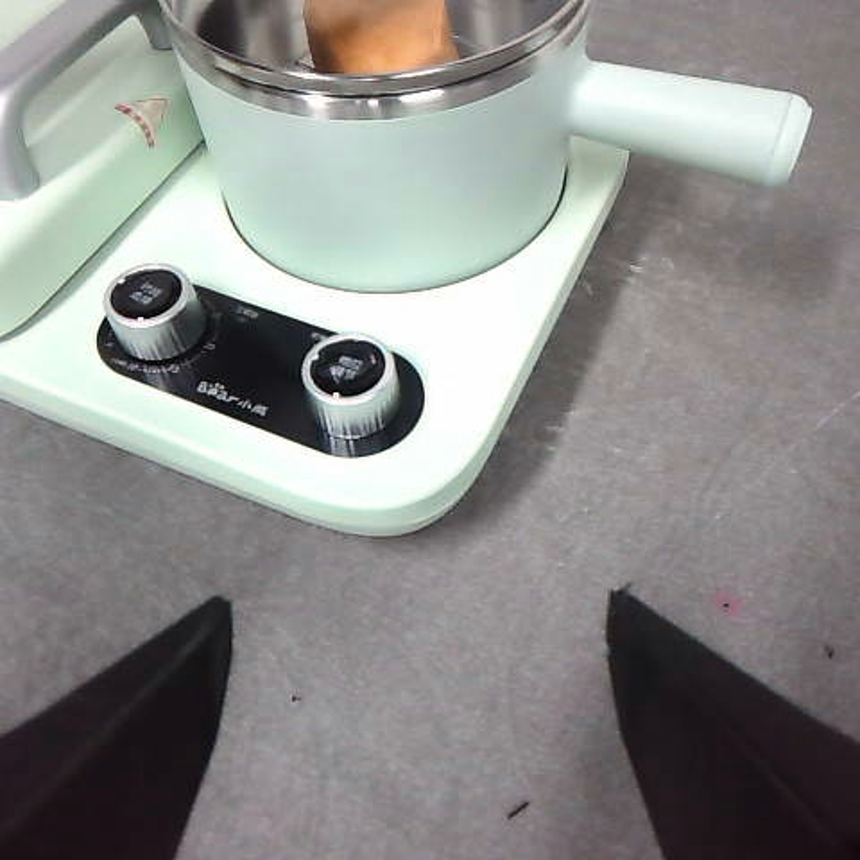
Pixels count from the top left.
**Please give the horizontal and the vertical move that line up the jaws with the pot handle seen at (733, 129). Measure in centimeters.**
right 11, up 7

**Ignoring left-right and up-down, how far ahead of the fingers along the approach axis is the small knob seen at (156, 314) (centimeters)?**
19

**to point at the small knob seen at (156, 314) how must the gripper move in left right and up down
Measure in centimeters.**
left 10, up 0

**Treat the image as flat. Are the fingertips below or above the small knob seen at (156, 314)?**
below

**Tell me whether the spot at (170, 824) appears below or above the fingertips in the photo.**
below

